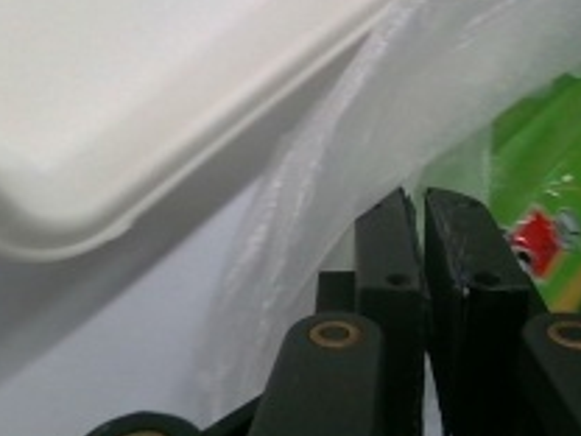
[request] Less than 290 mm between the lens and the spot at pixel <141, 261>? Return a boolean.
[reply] True
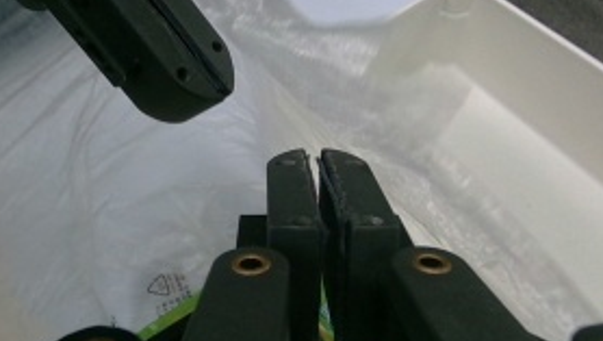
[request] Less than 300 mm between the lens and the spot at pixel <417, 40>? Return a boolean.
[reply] False
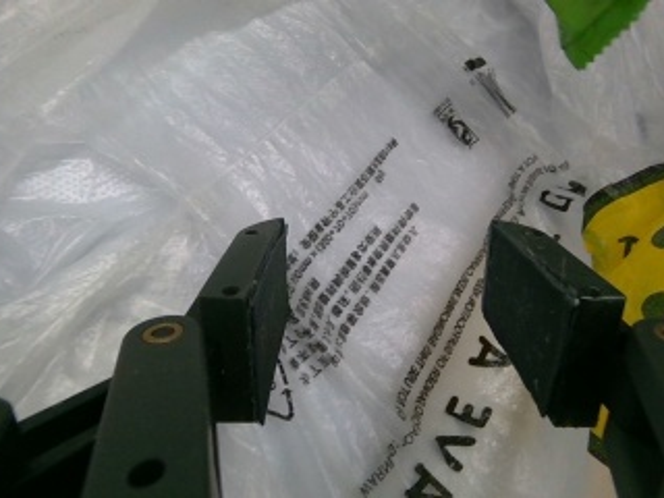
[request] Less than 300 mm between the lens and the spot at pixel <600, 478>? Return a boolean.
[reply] True
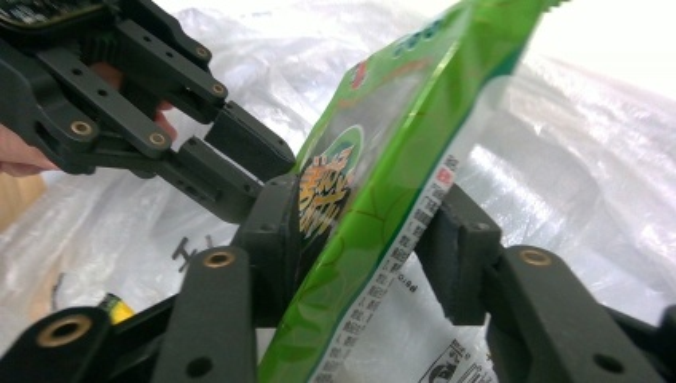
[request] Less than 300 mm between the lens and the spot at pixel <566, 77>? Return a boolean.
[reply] True
